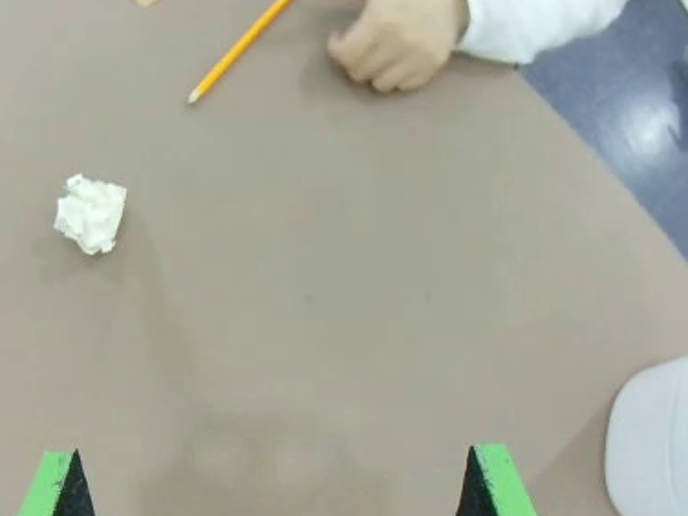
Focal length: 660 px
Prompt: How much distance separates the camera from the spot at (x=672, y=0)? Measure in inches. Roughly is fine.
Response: Approx. 75 inches

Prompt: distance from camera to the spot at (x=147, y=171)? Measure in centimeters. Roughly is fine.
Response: Approx. 49 centimeters

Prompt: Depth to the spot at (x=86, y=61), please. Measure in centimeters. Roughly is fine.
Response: Approx. 51 centimeters

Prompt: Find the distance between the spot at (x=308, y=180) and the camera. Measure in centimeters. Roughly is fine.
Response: Approx. 51 centimeters

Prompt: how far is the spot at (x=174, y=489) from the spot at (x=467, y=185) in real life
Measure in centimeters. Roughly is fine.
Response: Approx. 32 centimeters

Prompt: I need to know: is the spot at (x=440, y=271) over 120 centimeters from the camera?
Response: No

